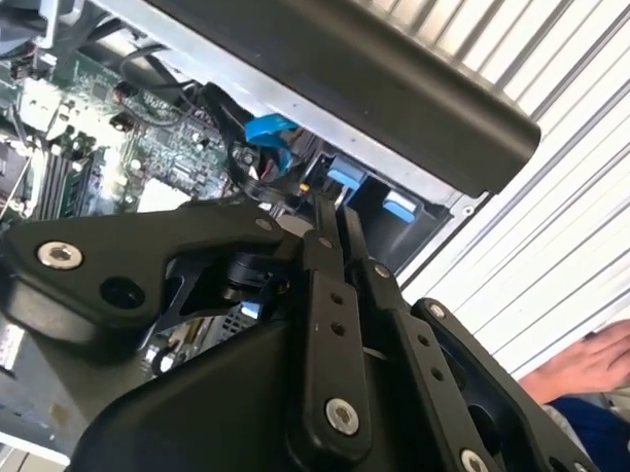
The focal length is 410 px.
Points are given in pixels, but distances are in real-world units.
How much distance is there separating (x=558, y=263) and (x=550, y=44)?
201 mm

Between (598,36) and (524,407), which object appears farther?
(598,36)

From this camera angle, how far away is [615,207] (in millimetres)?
341

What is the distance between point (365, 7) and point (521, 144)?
0.083 meters

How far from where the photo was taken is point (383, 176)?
0.193 metres

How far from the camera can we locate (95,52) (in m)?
0.326

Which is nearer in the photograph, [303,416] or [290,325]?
[303,416]

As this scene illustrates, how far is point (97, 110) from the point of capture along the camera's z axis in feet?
1.120

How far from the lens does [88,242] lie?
0.249 ft

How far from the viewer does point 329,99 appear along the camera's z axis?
0.532 feet

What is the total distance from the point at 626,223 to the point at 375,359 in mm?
365

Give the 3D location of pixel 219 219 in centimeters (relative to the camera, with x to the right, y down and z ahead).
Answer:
(-2.4, -0.4, 10.5)

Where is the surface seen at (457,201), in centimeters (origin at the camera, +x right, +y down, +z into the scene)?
(6.3, -1.6, 18.1)

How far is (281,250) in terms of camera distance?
120mm

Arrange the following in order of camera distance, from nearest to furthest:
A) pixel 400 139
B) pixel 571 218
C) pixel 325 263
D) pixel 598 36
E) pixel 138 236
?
pixel 138 236 → pixel 325 263 → pixel 400 139 → pixel 598 36 → pixel 571 218

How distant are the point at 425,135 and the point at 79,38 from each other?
17.5cm

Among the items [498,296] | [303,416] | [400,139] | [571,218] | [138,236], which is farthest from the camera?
[498,296]

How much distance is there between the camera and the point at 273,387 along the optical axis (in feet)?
0.243

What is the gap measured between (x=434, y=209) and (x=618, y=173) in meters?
0.228

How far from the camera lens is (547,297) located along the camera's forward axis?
40.6 centimetres

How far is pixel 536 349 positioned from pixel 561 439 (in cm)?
42.2

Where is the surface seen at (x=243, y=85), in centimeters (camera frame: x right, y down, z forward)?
(-2.9, -6.1, 16.5)

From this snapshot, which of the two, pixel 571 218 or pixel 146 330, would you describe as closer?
pixel 146 330
